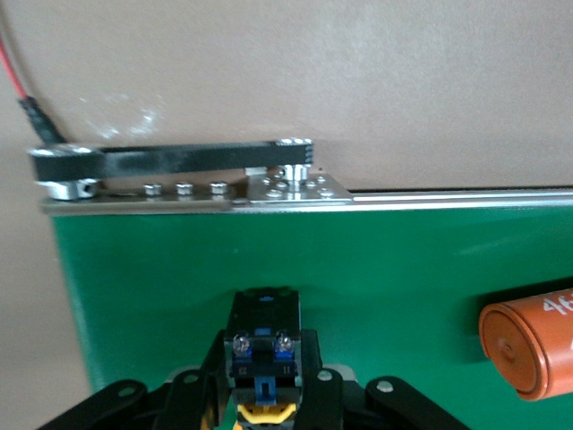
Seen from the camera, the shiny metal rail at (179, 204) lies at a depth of 15.1 cm.
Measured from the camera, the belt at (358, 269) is 16.7 cm away.
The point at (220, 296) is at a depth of 16.4 cm.
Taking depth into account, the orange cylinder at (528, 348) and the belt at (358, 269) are 8.2 cm apart.
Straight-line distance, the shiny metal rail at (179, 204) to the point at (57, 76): 11.2 cm.
